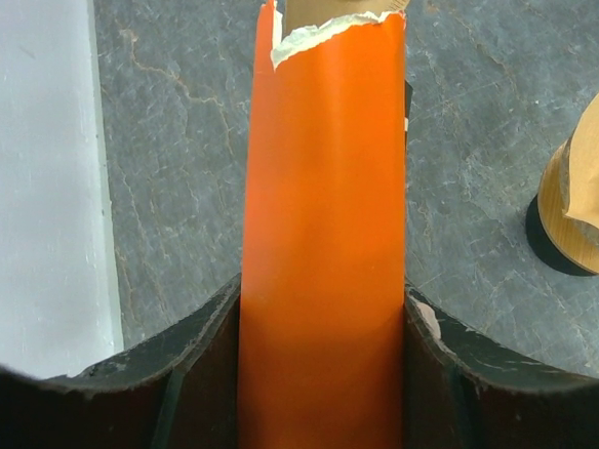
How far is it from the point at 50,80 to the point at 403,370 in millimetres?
613

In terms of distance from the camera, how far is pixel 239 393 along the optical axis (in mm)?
109

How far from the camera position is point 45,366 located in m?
0.483

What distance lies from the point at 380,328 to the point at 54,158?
56.2 centimetres

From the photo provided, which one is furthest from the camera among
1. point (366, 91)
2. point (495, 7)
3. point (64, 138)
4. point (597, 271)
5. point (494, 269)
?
point (64, 138)

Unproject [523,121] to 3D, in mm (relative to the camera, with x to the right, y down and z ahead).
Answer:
(214, -98, 411)

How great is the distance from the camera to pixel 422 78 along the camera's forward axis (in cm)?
45.3

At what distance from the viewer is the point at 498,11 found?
1.422 ft

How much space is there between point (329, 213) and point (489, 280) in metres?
0.360

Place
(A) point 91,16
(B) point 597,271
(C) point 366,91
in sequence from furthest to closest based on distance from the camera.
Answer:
(A) point 91,16 → (B) point 597,271 → (C) point 366,91

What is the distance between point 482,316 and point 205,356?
0.372 meters

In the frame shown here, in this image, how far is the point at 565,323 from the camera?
37.7 cm

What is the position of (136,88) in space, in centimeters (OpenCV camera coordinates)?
(-21.2, -17.8, 59.2)

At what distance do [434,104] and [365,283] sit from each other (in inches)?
15.51

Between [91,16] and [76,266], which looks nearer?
[76,266]

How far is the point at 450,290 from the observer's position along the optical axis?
417 millimetres

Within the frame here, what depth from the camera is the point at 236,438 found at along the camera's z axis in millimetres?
117

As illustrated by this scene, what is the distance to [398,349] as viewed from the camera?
0.101 meters

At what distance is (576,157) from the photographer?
20.2cm

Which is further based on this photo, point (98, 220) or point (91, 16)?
point (91, 16)

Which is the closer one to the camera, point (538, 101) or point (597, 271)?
point (597, 271)

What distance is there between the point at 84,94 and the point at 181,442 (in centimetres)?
63.8

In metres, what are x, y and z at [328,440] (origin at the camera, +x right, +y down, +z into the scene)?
(0.006, 0.046, 0.094)
